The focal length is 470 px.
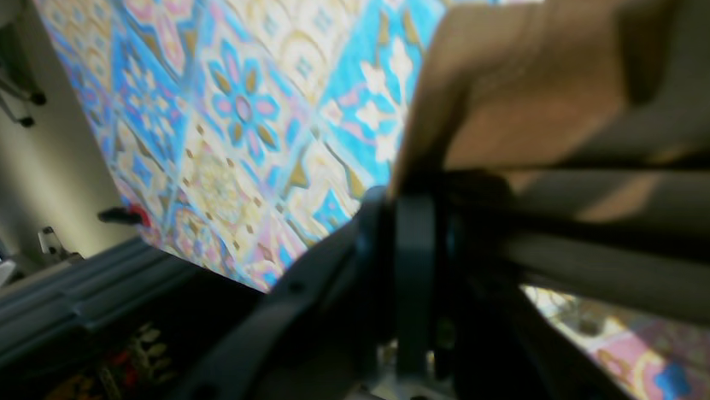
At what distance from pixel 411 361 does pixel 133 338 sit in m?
0.555

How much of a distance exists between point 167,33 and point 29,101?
243.7 centimetres

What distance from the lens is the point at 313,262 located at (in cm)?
9.3

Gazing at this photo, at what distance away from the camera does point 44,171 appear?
2.520 m

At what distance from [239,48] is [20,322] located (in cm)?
46.3

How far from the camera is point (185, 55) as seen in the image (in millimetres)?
323

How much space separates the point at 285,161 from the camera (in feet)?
0.975

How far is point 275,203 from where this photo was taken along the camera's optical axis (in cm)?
32.5

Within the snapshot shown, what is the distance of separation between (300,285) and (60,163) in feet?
8.760

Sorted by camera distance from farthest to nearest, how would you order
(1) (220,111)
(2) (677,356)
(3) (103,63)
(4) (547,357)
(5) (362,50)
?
(3) (103,63) → (1) (220,111) → (5) (362,50) → (2) (677,356) → (4) (547,357)

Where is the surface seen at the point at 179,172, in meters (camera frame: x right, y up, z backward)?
(-0.139, 0.021, -0.398)

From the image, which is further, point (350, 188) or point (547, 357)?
point (350, 188)

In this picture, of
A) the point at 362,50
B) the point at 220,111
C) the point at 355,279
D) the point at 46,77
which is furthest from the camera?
the point at 46,77

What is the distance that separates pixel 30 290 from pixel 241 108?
421mm

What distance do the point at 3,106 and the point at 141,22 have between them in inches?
105.28

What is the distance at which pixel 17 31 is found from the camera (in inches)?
86.03

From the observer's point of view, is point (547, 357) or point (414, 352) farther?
point (414, 352)

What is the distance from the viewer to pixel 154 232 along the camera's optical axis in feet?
1.614

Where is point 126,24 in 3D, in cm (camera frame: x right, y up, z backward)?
(-15.7, 12.1, -35.7)

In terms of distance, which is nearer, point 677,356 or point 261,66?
point 677,356

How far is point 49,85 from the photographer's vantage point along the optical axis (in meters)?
2.178

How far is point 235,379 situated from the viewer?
65 mm

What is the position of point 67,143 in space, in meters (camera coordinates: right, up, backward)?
(-1.259, 0.241, -2.246)
